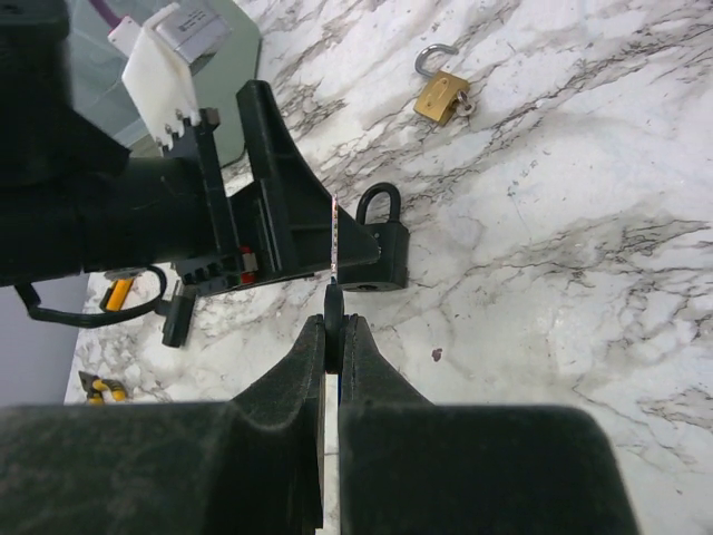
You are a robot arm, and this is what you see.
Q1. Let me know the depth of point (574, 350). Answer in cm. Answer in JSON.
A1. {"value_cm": 25.2}

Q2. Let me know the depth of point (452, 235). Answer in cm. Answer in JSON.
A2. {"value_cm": 31.8}

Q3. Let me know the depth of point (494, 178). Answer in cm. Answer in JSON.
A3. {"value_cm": 30.7}

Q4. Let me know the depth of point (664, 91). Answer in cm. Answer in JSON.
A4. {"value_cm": 25.2}

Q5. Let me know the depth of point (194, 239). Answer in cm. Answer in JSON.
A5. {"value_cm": 22.5}

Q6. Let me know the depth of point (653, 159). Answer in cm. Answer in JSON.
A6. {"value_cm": 24.8}

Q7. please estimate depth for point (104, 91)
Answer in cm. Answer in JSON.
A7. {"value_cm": 40.0}

